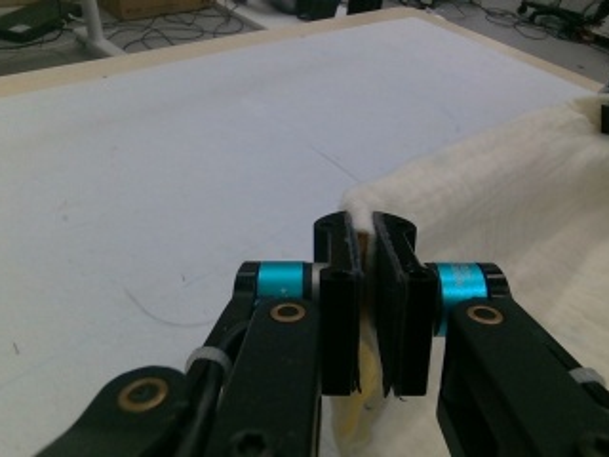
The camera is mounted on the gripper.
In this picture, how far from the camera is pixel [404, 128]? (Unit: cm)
Approximately 31.3 cm.
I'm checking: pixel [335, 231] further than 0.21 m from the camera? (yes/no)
no
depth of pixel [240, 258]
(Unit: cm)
Around 20.2 cm.
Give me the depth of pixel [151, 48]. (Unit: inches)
The camera is 73.7 in from pixel [151, 48].
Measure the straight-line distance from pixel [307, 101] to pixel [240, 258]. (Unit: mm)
Close to 170 mm.
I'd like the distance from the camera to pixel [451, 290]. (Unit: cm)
It's about 7.8 cm away.
